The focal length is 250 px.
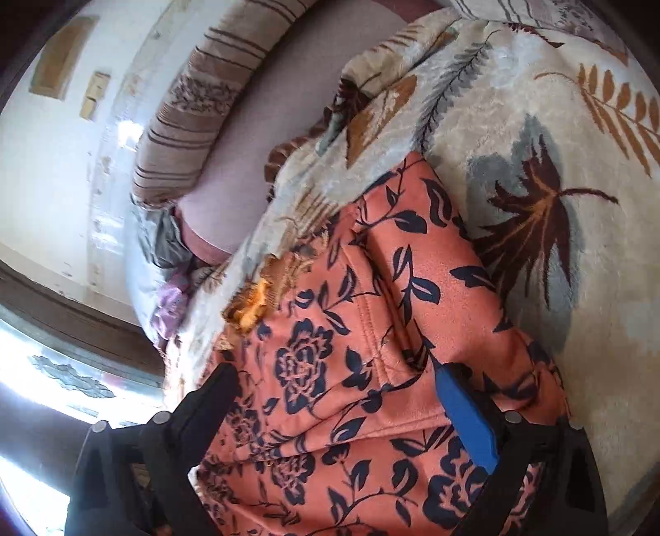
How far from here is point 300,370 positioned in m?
0.187

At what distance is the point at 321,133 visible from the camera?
1.098 ft

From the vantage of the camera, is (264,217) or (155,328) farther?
(155,328)

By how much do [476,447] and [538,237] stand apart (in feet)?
0.350

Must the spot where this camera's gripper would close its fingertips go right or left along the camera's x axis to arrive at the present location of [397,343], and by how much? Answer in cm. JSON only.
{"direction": "right", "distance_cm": 3.4}

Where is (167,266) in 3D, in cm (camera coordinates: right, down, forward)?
(-45.1, -6.3, 57.3)

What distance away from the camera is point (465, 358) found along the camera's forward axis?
0.105 meters

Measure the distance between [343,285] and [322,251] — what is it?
6.2 cm

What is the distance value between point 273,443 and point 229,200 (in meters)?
0.452

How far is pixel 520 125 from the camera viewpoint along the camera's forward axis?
0.363 ft

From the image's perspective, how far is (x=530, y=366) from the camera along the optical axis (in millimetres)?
80

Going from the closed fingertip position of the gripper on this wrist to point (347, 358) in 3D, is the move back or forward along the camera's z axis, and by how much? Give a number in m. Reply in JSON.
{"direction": "forward", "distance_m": 0.029}

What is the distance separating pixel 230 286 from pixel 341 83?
399 mm

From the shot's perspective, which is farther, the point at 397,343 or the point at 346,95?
the point at 346,95

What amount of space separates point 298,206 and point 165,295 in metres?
0.502

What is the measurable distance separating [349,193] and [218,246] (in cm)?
40.6

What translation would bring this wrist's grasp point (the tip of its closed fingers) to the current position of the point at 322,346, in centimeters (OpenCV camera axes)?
(-1.0, 0.4, 5.0)

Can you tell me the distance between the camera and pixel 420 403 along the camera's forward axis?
4.59 inches

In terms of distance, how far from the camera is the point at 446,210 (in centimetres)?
13.4

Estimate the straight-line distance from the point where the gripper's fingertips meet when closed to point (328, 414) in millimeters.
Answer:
48

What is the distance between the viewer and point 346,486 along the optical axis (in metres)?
0.130

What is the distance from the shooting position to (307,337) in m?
0.195

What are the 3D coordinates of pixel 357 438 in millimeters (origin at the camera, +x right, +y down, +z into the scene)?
(14, 92, 137)

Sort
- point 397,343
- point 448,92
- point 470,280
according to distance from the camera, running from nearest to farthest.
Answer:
1. point 470,280
2. point 397,343
3. point 448,92

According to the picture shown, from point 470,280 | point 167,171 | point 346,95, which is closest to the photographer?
point 470,280

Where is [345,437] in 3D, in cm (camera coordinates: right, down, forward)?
(0.7, 9.2, 13.9)

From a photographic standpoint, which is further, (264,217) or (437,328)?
(264,217)
